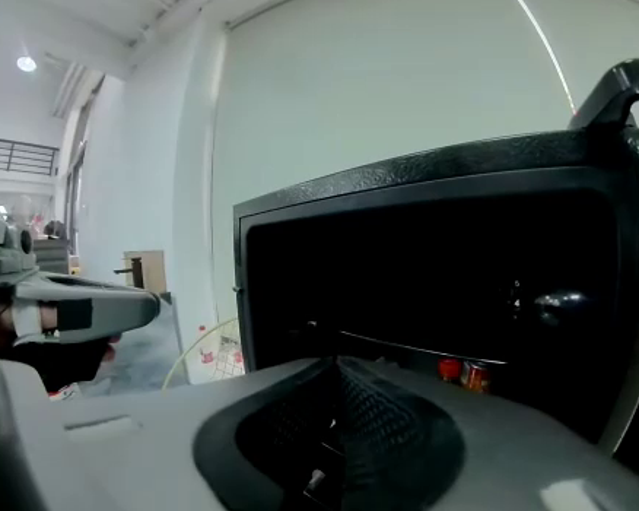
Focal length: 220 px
<question>How far away does the surface at (153,162) sit from the point where this was shot (centimetres)? Format: JSON</question>
<answer>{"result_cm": 106.6}</answer>
<question>what depth is the surface at (225,298) at
Measure in centimetres. Format: JSON</question>
<answer>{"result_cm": 116.7}</answer>
<question>Give me the range from the camera to the surface at (159,100). Measure in centimetres. Format: JSON</question>
<answer>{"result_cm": 107.7}</answer>
<question>What's the depth to the surface at (251,210) (centimetres)? Format: JSON</question>
<answer>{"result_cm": 26.6}</answer>
<question>The surface at (188,168) is how far from the camera (centimetres)? Format: JSON</question>
<answer>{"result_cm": 105.9}</answer>
<question>I want the depth gap: how far behind the surface at (282,215) is the surface at (223,133) (centimetres)? Format: JSON</question>
<answer>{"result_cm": 87.7}</answer>
<question>Distance of the surface at (188,168) relative to the surface at (153,162) (centimetres)? Format: JSON</question>
<answer>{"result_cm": 26.7}</answer>
